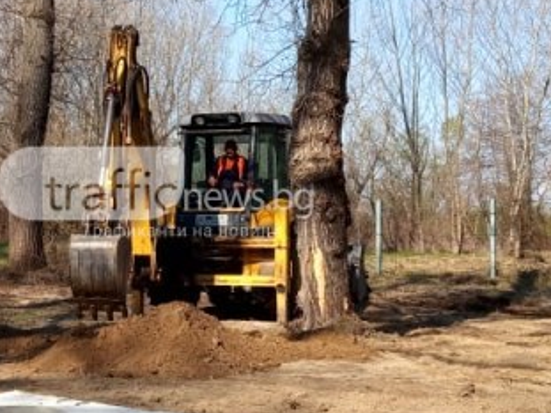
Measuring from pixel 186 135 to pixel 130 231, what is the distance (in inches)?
97.1

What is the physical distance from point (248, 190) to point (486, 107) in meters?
21.6

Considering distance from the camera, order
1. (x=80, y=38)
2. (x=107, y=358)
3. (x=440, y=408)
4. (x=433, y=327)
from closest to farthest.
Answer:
(x=440, y=408), (x=107, y=358), (x=433, y=327), (x=80, y=38)

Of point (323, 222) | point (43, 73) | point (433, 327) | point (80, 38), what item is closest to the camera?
point (323, 222)

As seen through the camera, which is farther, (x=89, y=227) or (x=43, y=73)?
(x=43, y=73)

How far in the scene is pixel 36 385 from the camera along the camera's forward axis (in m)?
8.77

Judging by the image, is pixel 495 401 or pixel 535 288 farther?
pixel 535 288

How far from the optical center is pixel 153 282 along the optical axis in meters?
12.6

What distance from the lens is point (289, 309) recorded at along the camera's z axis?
12.8 m

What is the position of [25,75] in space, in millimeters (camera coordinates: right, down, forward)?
(-4795, -2524, 20042)

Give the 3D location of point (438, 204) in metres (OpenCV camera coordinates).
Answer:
(5.05, -0.06, 34.07)

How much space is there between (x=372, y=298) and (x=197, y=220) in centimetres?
601

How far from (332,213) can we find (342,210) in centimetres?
18

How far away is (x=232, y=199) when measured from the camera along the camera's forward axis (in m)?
13.5

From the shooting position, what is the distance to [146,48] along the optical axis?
35.9 m

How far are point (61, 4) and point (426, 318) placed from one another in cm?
1672

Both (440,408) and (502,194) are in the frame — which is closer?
(440,408)

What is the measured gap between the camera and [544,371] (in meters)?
10.5

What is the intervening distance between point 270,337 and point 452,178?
23.8 metres

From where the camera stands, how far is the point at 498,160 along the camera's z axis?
109 feet

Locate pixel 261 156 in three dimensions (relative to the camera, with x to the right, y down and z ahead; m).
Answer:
(-0.19, -0.65, 14.02)

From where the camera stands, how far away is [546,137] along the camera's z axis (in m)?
33.5

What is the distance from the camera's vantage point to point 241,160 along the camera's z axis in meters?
13.7
